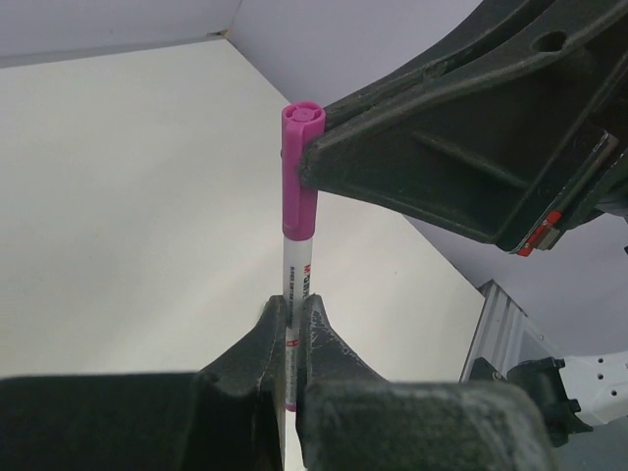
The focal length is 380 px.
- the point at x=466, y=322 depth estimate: 65 centimeters.
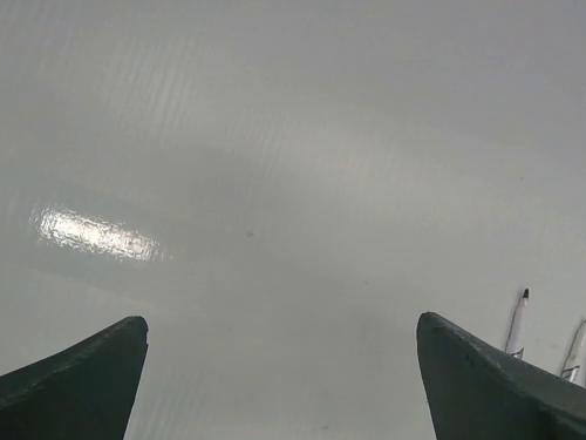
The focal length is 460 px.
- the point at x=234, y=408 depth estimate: 24 centimeters.
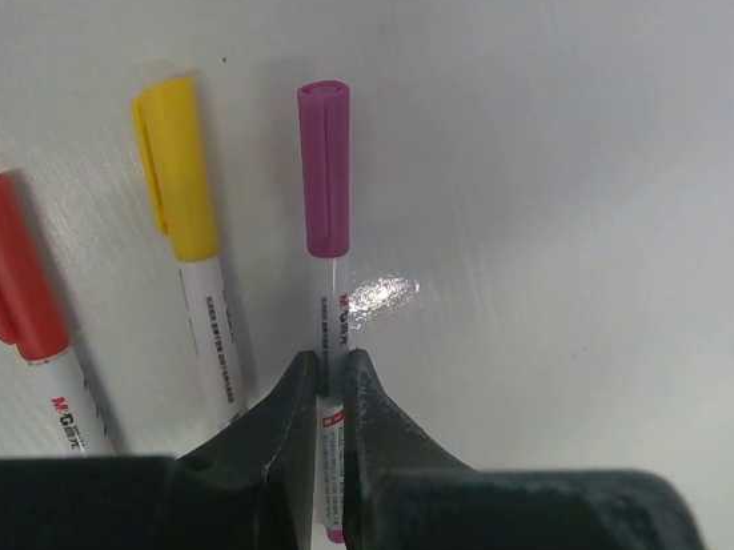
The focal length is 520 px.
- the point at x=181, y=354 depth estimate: 14 centimeters.
